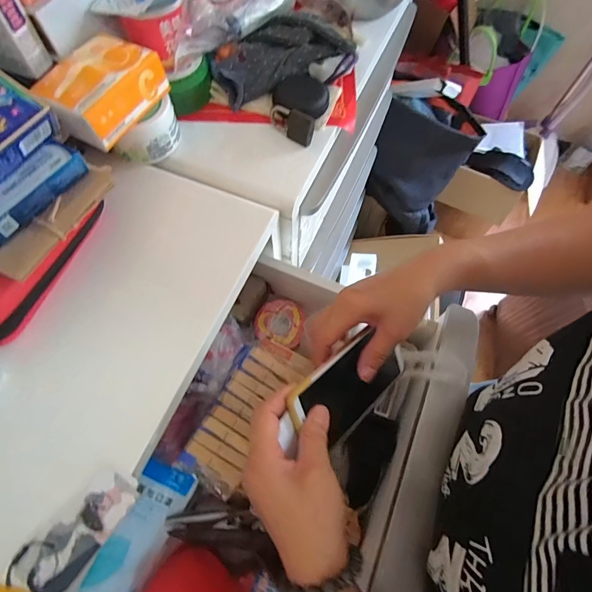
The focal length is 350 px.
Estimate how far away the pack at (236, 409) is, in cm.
41.4
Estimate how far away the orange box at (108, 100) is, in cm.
39.8
